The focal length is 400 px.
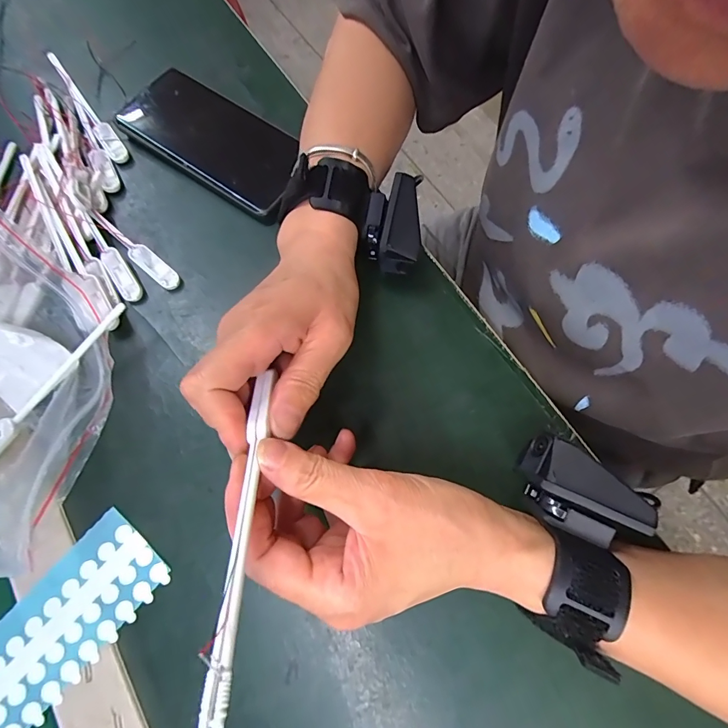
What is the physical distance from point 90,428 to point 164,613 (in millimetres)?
117

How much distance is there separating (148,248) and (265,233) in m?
0.088

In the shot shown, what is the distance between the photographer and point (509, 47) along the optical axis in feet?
0.896

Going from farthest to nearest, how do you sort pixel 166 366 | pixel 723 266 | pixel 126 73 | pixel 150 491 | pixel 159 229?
pixel 126 73 > pixel 159 229 > pixel 166 366 > pixel 150 491 > pixel 723 266

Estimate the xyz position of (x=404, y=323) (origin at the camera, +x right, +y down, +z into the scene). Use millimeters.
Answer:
(29, -29, 287)

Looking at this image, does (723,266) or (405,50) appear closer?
(723,266)

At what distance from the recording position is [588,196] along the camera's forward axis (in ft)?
0.779

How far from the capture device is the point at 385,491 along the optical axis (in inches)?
6.82

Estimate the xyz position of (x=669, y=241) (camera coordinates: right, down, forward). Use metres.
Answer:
(0.149, -0.060, 0.196)

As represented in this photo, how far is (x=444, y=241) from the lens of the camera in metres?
0.494

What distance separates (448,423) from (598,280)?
0.406 feet

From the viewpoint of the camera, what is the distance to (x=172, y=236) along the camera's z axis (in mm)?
315

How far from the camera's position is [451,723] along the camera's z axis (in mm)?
217

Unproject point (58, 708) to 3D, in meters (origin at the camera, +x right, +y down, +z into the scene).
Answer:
(-0.168, 0.190, 0.221)

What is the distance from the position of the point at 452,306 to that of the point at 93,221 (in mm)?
270

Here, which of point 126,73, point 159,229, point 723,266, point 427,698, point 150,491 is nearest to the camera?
point 723,266

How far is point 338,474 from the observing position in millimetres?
179

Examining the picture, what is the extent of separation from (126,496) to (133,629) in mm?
76

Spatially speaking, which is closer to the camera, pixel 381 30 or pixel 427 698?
pixel 427 698

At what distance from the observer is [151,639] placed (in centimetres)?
23.3

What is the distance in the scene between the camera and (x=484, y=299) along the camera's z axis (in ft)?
1.196

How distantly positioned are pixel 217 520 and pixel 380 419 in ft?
0.396
